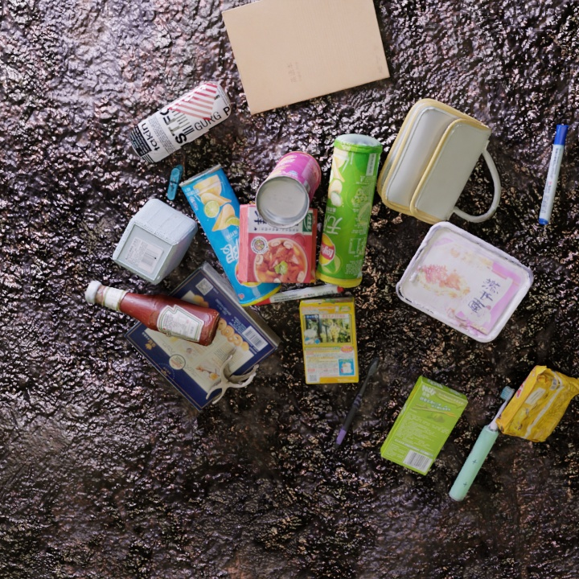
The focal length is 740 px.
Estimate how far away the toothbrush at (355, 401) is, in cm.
123.0
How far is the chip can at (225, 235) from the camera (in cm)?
112.5
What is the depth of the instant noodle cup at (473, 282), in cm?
112.1
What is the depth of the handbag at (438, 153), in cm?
107.3
